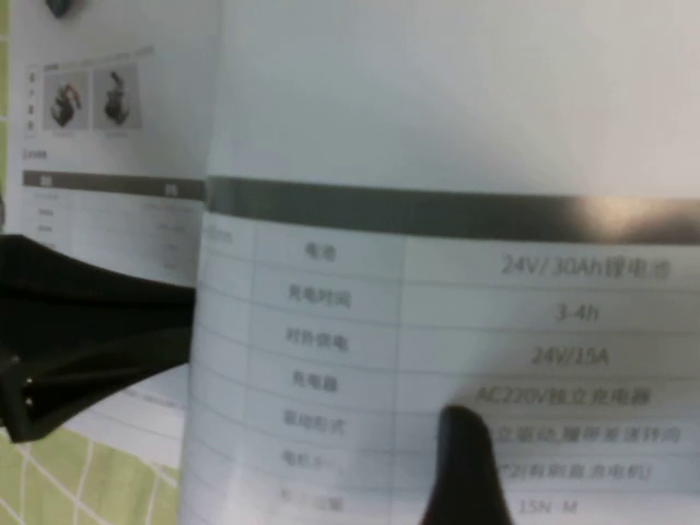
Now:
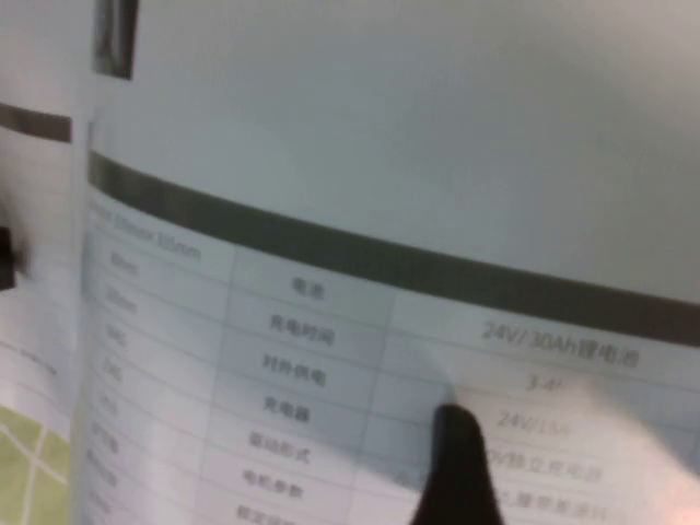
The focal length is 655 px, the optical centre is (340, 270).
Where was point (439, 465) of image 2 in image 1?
on the gripper
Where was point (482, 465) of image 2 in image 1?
on the gripper
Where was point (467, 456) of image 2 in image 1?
on the gripper
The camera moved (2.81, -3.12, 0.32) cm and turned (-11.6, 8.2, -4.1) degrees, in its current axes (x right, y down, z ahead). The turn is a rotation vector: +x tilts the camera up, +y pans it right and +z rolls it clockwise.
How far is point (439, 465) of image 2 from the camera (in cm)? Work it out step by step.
In image 1: it moves with the camera, so can't triangulate
Depth ~ 9.5 cm
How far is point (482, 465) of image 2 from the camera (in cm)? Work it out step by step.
In image 1: it moves with the camera, so can't triangulate
Depth ~ 9.4 cm
